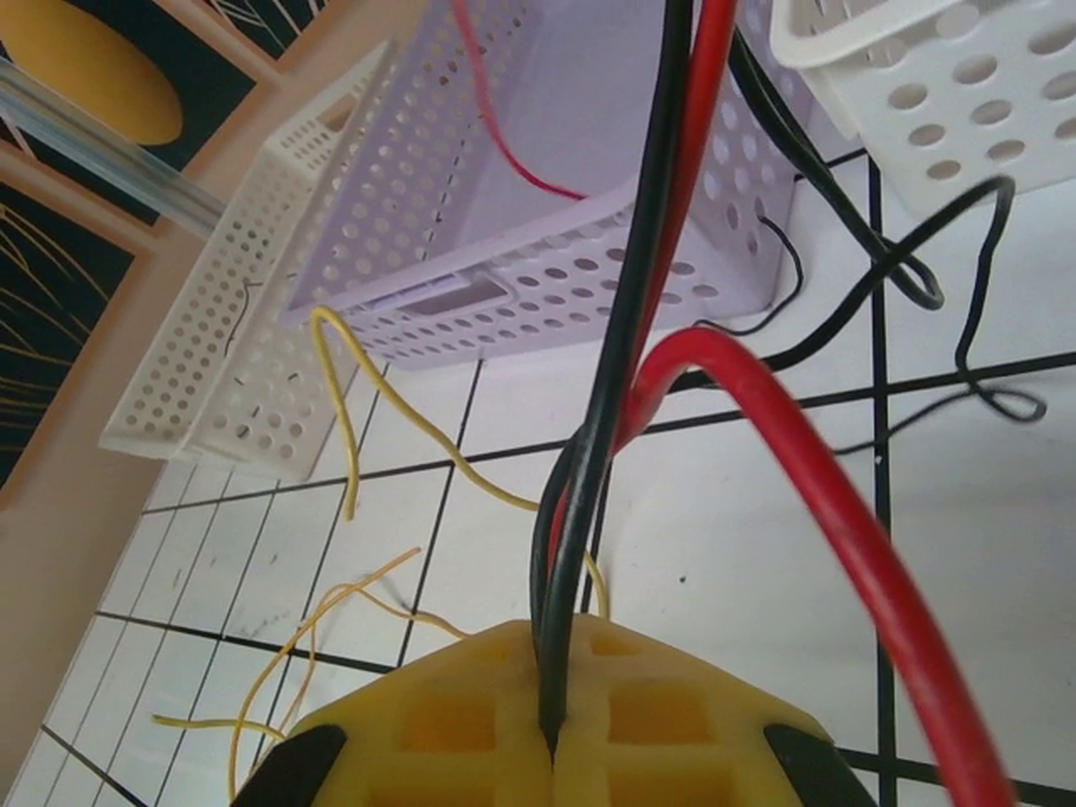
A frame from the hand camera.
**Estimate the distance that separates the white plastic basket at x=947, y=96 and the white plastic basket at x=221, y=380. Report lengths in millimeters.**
372 mm

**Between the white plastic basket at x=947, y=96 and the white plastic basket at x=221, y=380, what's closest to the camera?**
The white plastic basket at x=947, y=96

